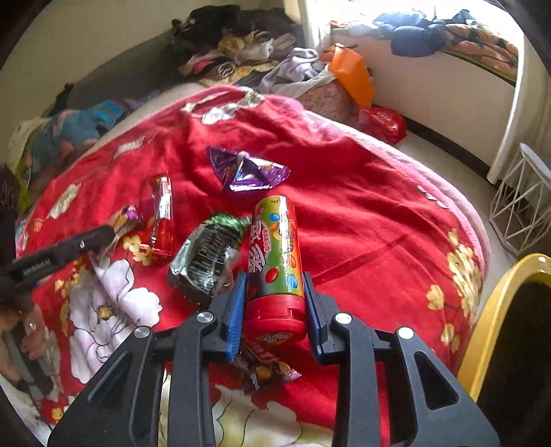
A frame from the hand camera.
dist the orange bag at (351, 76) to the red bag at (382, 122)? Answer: 350 mm.
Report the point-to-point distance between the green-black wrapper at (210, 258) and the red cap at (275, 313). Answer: 77 mm.
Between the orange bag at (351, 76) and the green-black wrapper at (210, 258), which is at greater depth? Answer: The orange bag.
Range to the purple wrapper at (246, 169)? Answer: 185 mm.
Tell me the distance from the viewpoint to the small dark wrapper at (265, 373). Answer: 96 mm.
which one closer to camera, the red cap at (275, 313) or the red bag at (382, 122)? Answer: The red cap.
